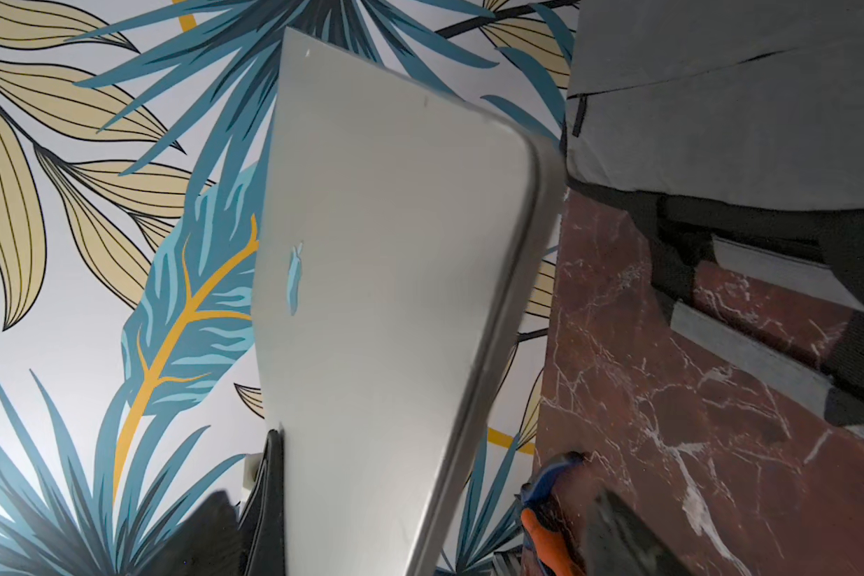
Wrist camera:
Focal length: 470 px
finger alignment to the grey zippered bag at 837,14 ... 17.2 cm to the right, 8.1 cm up.
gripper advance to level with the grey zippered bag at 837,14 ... 14.8 cm.
